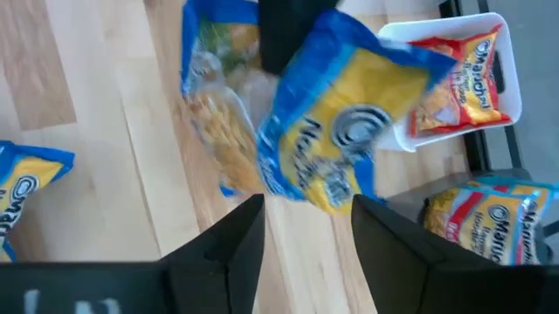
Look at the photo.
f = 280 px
fingertips → the packet near column 355, row 78 = 5.6cm
Vertical gripper aim correction toward the white bin near column 458, row 27 (wrist cam) = up
side shift to align with the white bin near column 458, row 27 = right by 21.0cm
approach-axis distance from the fingertips to the white bin near column 458, row 27 = 29.0cm
